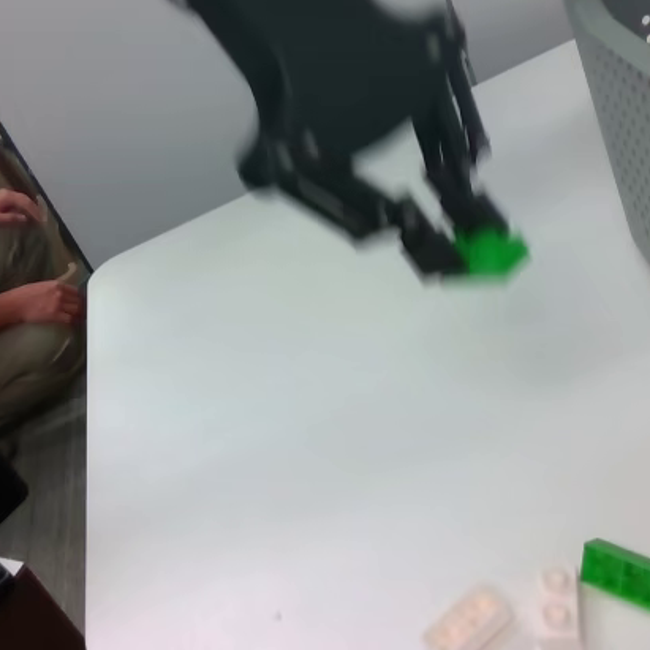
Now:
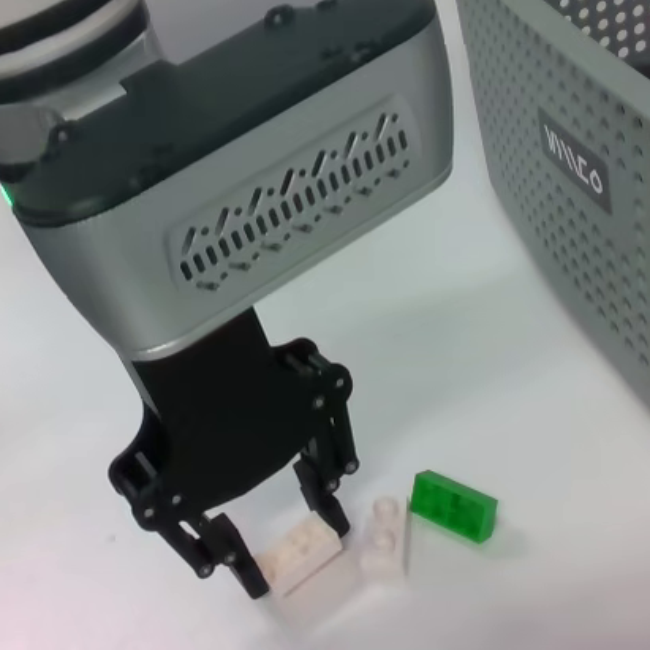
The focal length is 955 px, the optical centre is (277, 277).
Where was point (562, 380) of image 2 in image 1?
out of view
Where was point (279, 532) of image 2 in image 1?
[446, 606]
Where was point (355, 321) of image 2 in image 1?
[503, 388]
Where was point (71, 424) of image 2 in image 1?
[230, 502]
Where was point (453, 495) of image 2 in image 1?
[625, 564]
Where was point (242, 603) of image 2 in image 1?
out of view
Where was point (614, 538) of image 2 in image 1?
out of view
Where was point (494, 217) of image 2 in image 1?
[639, 275]
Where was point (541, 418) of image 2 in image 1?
out of view
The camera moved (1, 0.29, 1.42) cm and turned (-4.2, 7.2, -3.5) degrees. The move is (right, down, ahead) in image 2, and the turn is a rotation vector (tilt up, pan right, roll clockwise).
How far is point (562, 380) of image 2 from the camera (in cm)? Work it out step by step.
Match in image 1: out of view, so can't triangulate
Depth ≈ 40.9 cm
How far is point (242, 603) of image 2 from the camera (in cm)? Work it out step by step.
Match in image 1: out of view, so can't triangulate
Depth ≈ 36.9 cm
